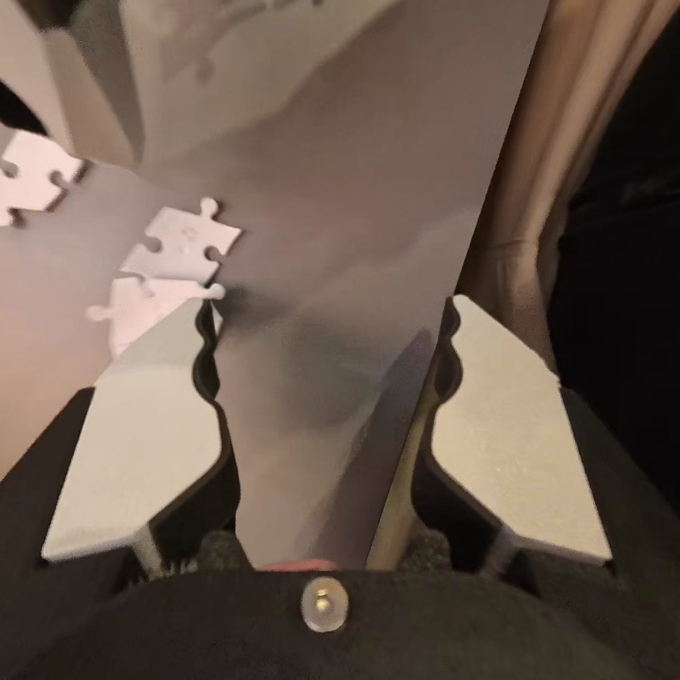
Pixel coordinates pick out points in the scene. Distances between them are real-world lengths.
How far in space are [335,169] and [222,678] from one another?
14.4 cm

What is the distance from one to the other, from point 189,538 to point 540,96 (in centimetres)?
20.2

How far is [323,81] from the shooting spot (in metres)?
0.141

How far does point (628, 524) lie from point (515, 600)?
0.086 ft

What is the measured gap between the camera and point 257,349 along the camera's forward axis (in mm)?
152

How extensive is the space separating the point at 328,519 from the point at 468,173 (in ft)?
0.482

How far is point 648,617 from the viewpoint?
0.176 feet

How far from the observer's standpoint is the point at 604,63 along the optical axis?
16.0 cm

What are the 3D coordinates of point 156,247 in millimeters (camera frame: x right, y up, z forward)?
(-68, 34, 143)

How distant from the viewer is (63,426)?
0.251 feet

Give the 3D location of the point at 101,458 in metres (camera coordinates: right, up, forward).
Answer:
(-0.044, -0.021, 0.071)

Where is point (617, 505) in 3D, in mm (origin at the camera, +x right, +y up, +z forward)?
(45, -27, 67)

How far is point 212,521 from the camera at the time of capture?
72mm

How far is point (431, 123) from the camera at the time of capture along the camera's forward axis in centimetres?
14.7

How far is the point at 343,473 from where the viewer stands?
162 millimetres

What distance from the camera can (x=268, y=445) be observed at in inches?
6.20

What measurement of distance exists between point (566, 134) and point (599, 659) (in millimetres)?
182

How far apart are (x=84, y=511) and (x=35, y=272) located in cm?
11.7
